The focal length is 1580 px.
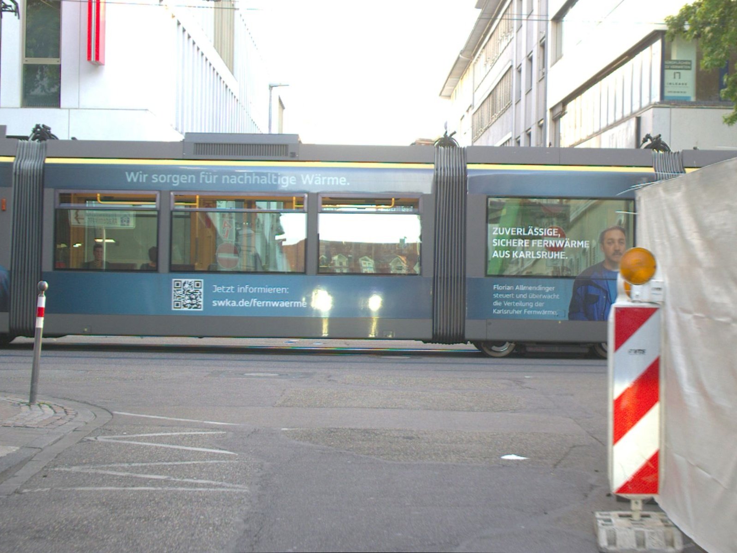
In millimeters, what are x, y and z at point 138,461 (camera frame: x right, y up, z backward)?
(-1708, -1367, -11744)

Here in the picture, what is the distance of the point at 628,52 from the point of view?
40723 mm

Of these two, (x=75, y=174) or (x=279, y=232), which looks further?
(x=279, y=232)

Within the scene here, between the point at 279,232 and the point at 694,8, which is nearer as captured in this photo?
the point at 279,232

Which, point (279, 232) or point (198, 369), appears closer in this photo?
point (198, 369)

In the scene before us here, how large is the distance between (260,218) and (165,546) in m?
16.1

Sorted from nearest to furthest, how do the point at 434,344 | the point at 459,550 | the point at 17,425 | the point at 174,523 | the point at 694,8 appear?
the point at 459,550
the point at 174,523
the point at 17,425
the point at 434,344
the point at 694,8

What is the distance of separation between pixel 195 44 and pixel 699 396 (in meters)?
34.8

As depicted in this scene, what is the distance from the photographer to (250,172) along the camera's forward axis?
24.7 m

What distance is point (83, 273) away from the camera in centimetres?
2447

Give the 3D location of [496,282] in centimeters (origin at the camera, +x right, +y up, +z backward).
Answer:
(198, -9, -2448)

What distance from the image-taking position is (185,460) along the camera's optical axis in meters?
12.0

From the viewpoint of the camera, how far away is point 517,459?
12559 mm

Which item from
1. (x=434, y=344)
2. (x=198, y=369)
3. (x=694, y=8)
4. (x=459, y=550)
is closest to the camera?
(x=459, y=550)

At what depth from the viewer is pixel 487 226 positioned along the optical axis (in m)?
24.6

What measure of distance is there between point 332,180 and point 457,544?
16.1 m

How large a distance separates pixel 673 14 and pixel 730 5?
5.66m

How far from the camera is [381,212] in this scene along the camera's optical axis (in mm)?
26119

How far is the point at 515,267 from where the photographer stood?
24.5 meters

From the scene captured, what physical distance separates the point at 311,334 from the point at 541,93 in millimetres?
40078

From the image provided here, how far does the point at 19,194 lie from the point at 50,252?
101cm

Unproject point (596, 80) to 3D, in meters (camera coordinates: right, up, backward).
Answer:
(6.78, 5.79, -46.98)

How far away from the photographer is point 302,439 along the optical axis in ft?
44.6
